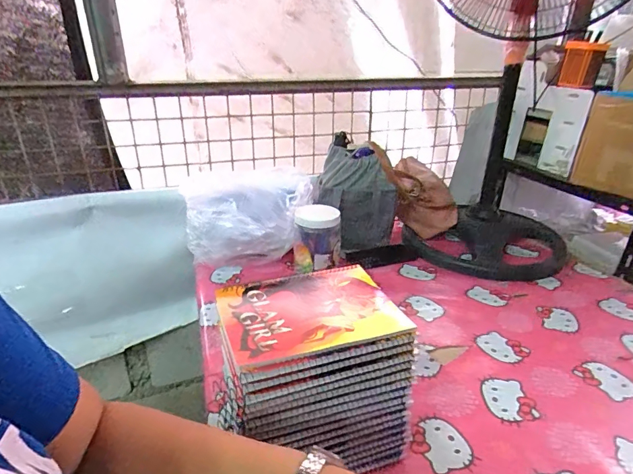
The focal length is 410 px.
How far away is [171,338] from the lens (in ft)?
3.646

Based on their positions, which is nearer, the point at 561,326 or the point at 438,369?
the point at 438,369

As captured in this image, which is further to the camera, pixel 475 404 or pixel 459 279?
pixel 459 279

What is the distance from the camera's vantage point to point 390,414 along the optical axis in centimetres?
47.7

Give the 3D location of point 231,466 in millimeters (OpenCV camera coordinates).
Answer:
(-64, 174, 310)

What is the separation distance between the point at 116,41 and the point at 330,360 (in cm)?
77.6

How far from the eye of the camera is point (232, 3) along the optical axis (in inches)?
42.01

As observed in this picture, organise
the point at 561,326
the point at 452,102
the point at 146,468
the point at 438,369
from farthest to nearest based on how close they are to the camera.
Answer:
the point at 452,102
the point at 561,326
the point at 438,369
the point at 146,468

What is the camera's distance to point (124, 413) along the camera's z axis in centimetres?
34.3

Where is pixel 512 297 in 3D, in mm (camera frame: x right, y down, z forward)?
(405, 125, 844)

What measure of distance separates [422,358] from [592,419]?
0.242 m

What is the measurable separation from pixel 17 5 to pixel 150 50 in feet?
0.968

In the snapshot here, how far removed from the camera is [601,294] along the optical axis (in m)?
0.855

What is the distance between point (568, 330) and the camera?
29.46 inches

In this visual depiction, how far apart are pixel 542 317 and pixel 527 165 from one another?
575 millimetres

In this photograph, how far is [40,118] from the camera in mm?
892

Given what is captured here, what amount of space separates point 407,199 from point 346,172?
173mm

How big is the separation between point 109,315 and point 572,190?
1207 mm

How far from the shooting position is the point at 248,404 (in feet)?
1.293

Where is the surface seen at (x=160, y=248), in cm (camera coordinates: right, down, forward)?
(-38.6, 2.9, 100.8)

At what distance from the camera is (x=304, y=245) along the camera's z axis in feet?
2.963

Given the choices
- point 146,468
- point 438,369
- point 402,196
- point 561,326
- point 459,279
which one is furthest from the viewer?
point 402,196

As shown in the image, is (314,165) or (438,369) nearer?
(438,369)
